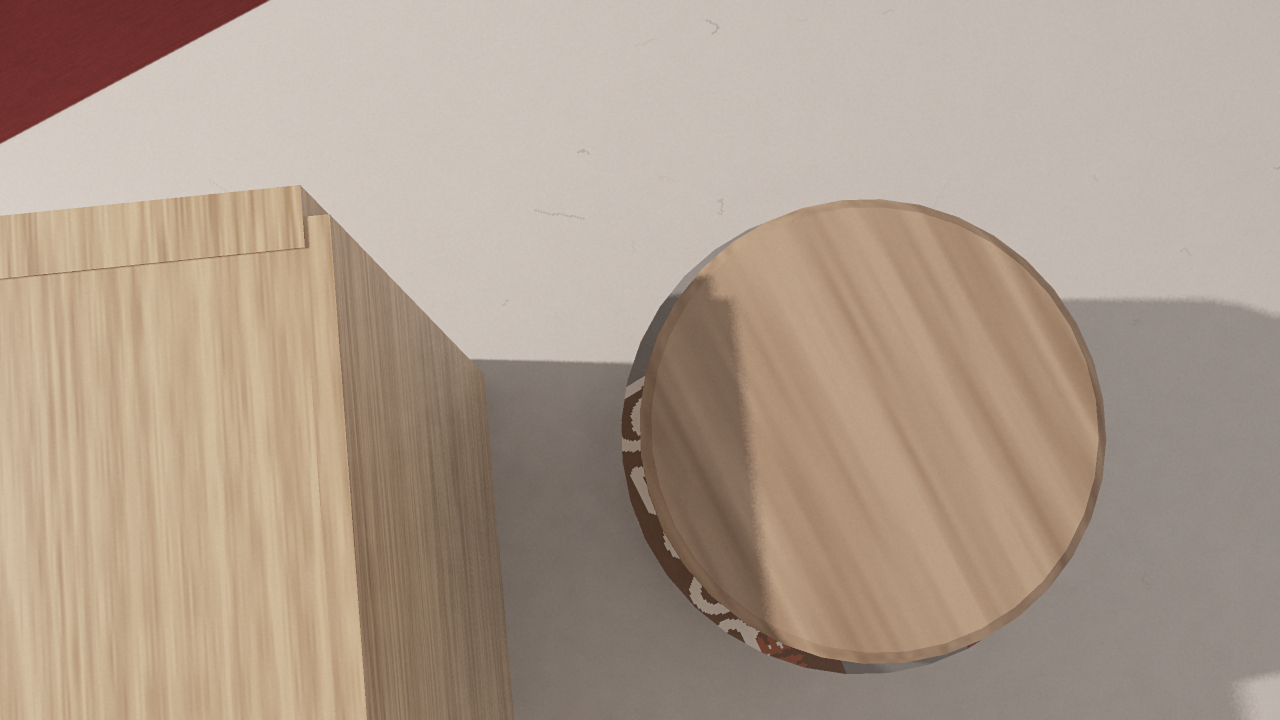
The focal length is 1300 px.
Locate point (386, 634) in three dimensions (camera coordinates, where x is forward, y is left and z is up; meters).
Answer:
(0.182, 0.036, -0.038)

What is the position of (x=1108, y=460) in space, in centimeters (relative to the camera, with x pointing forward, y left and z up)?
(33.6, -12.1, -2.6)

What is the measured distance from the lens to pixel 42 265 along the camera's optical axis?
0.567 ft

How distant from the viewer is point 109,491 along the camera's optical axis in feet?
0.555

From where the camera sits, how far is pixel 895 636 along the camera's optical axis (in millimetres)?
217

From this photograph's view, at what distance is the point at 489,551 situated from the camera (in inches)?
12.29

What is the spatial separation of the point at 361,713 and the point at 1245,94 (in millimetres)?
294

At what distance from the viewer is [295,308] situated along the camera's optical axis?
0.172m

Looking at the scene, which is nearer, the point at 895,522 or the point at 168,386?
the point at 168,386

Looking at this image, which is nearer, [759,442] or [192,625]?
[192,625]

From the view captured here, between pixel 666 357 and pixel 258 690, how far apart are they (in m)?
0.089

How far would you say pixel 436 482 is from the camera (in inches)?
9.52

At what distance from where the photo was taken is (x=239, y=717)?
0.165 meters

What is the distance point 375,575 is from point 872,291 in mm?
99

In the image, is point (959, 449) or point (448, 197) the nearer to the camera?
point (959, 449)

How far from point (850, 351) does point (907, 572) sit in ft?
0.126

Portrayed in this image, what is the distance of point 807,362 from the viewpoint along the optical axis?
223mm
